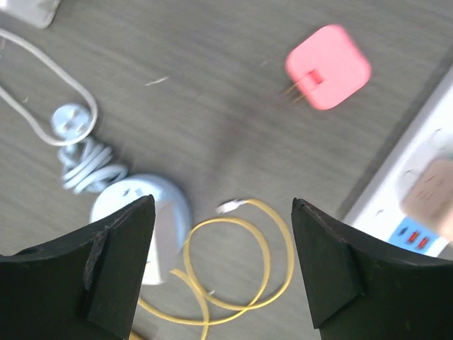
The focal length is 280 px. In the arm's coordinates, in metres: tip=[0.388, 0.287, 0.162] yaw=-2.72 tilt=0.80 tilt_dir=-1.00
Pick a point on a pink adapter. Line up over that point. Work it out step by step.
Pink adapter: at (328, 67)
Going straight down, the gripper lands at: (244, 175)
Offset right in the image: about 0.074 m
Offset up in the image: about 0.103 m
Image right, in the arm's axes = (cos(yaw), sin(yaw)) = (cos(-2.72), sin(-2.72)) = (-0.912, -0.409)
Image up, in the arm's axes = (-sin(yaw), cos(yaw)) = (0.409, -0.912)
Move = offset right * image right + offset up * image up = 0.074 * (-0.912, -0.409) + 0.103 * (0.409, -0.912) = (-0.025, -0.124) m
Target = tip + move = (0.388, 0.287) + (-0.025, -0.124) = (0.363, 0.163) m
Length of the move = sqrt((-0.025)^2 + (-0.124)^2) = 0.126 m
Already lined up (within 0.02 m)? 0.126 >= 0.02, so no
